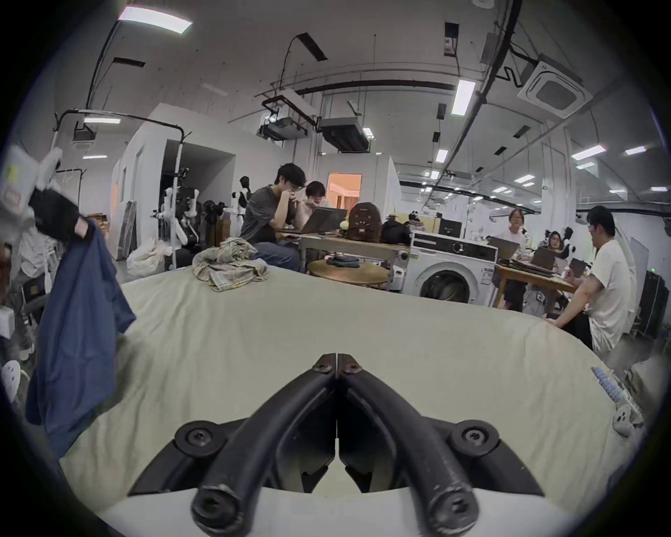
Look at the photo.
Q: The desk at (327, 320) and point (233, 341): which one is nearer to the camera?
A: point (233, 341)
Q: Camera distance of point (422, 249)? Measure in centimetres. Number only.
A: 114.9
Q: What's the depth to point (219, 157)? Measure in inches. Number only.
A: 157.6
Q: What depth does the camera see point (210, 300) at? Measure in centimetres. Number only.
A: 56.2
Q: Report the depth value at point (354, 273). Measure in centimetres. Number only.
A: 168.0
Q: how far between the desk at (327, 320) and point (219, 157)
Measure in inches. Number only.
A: 213.1
